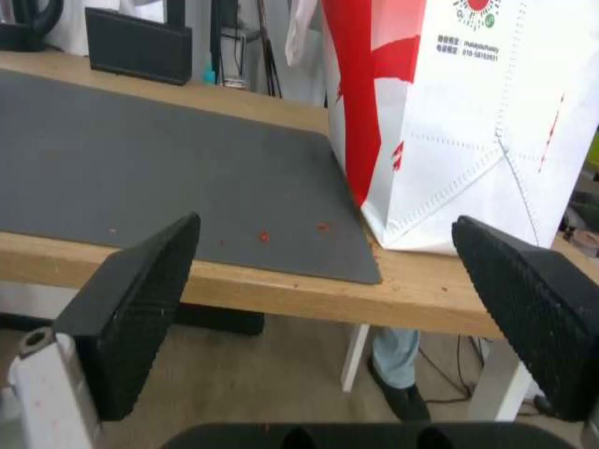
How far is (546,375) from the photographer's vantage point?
0.258 ft

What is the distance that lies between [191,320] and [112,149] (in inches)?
40.42

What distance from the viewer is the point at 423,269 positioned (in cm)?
30.0

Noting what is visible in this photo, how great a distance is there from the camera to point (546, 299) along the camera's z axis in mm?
77

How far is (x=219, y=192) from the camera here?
0.345m

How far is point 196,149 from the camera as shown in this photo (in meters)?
0.434

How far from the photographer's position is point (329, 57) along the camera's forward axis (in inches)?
14.05

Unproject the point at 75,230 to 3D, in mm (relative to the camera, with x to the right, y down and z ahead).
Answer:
(-184, 3, 247)

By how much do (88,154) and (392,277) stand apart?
355mm

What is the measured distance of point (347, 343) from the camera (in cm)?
143.1

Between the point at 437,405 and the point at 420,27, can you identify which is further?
the point at 437,405

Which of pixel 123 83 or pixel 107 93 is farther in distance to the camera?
pixel 123 83

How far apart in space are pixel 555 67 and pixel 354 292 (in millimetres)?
239

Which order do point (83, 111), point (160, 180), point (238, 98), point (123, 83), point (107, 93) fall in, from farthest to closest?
point (238, 98) → point (123, 83) → point (107, 93) → point (83, 111) → point (160, 180)

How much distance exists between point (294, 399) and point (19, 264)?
3.539 ft

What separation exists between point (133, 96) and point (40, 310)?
912 mm

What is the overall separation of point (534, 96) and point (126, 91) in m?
0.650

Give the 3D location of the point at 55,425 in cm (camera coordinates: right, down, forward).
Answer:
(-4.4, 2.7, 5.4)

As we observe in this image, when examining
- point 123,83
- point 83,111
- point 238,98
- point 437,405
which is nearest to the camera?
point 83,111

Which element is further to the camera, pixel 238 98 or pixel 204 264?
pixel 238 98

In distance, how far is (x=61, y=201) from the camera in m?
0.272

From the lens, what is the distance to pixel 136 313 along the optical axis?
0.075 m

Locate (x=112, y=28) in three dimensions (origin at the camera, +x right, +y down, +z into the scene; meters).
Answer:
(-0.415, -0.325, 0.663)
